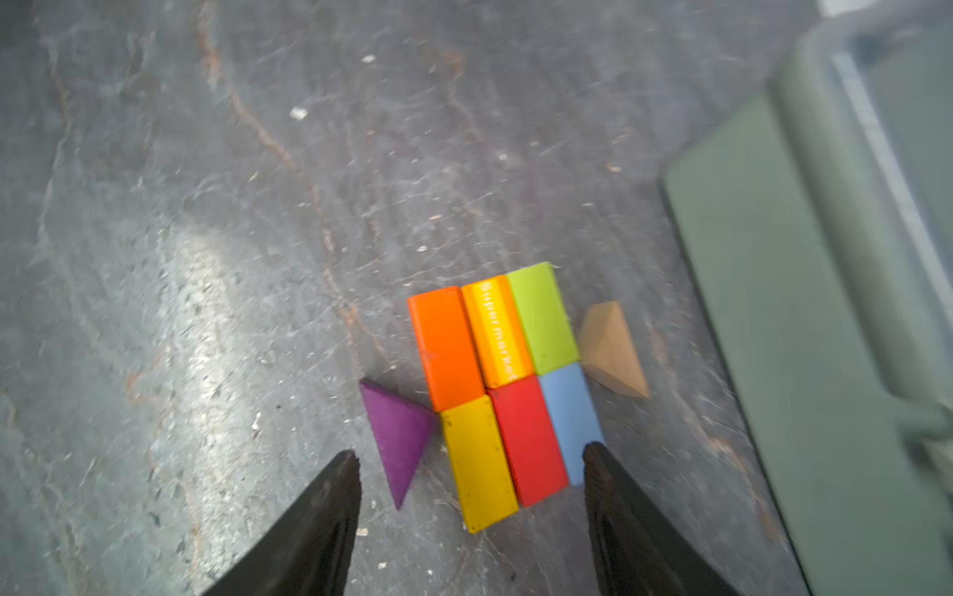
Does the purple prism at x=402, y=420 lie closer than 200 millimetres to the tips of the claw?
Yes.

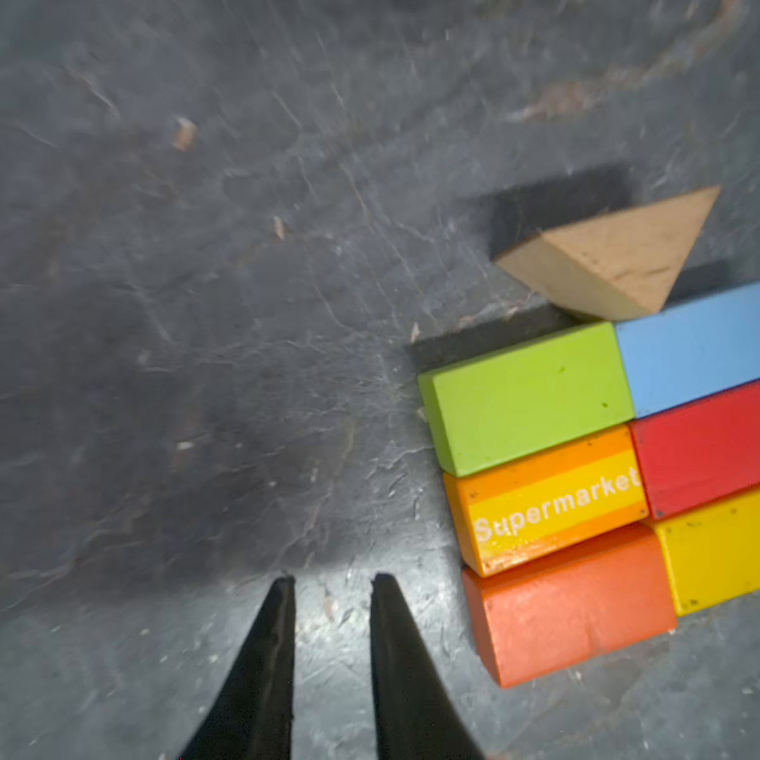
Does the red block at x=719, y=444 lie closer than 250 millimetres to the tips of the claw?
Yes.

